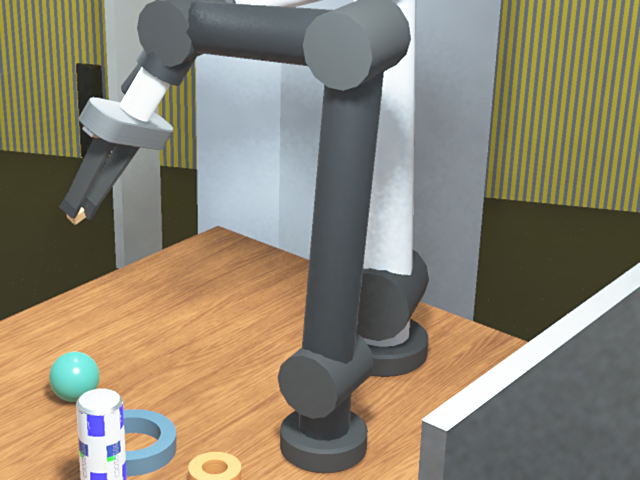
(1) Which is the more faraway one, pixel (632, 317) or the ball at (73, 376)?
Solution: The ball at (73, 376)
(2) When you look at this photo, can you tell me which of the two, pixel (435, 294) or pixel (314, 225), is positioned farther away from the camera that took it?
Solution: Pixel (435, 294)
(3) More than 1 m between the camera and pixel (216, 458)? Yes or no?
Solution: Yes
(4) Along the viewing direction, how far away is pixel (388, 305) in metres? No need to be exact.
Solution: 1.7 m
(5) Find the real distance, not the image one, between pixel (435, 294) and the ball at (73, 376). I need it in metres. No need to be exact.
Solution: 1.7 m
